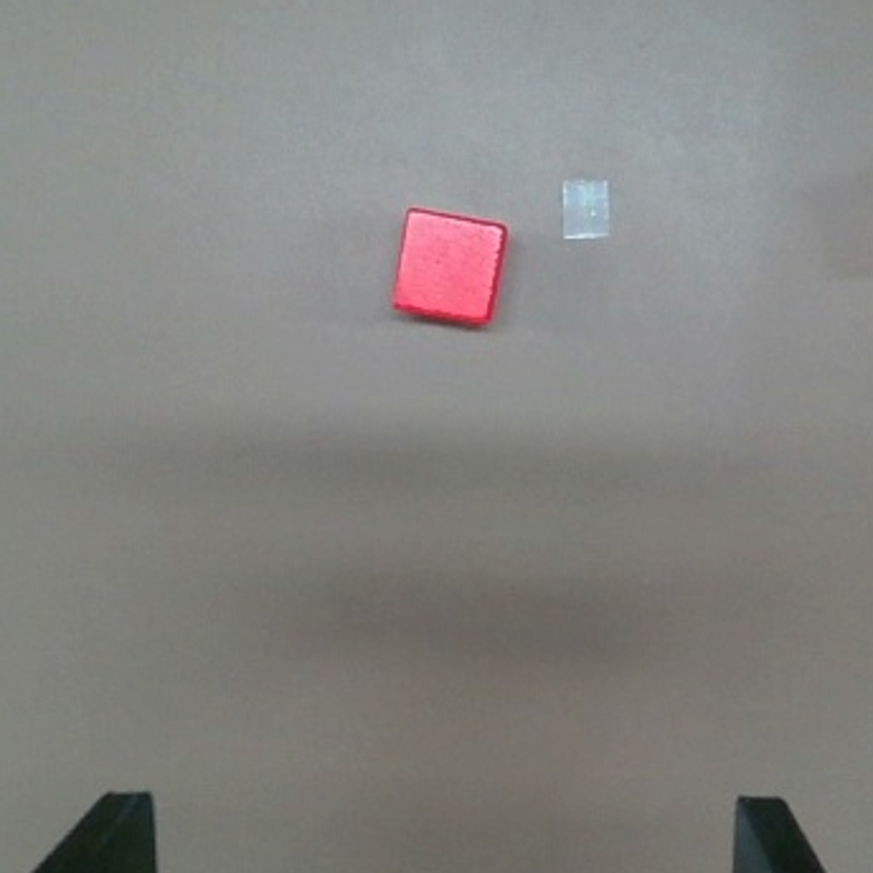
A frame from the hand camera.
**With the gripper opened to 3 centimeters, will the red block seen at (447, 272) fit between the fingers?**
no

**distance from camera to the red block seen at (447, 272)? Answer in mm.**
About 480 millimeters from the camera.

